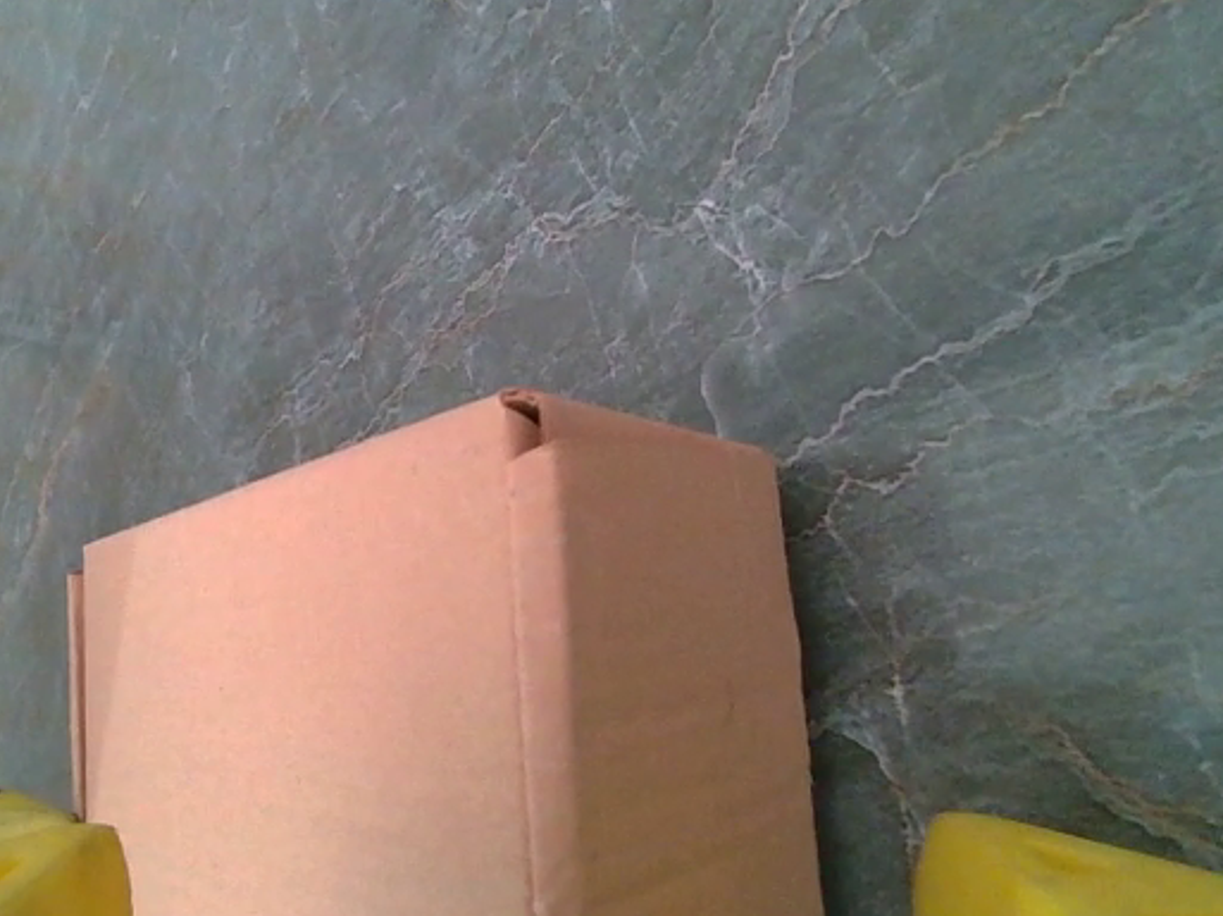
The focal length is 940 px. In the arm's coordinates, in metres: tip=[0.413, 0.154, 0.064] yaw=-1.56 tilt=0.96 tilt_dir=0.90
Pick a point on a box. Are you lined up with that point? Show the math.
Box: at (339, 757)
Where the gripper would land if lowered straight down: (518, 860)
Error right in the picture ≈ -0.029 m
Error up in the picture ≈ 0.007 m
Picture right, in the arm's axes = (cos(yaw), sin(yaw)) = (cos(-1.56), sin(-1.56)) = (0.011, -1.000)
Picture up, in the arm's axes = (-sin(yaw), cos(yaw)) = (1.000, 0.011)
Move = error right × picture right + error up × picture up = -0.029 × (0.011, -1.000) + 0.007 × (1.000, 0.011) = (0.007, 0.029) m
Target = tip + move = (0.413, 0.154) + (0.007, 0.029) = (0.420, 0.183) m
Distance to move = √(0.007² + 0.029²) = 0.030 m
Lined up (within 0.02 m)? 0.030 ≥ 0.02, so no
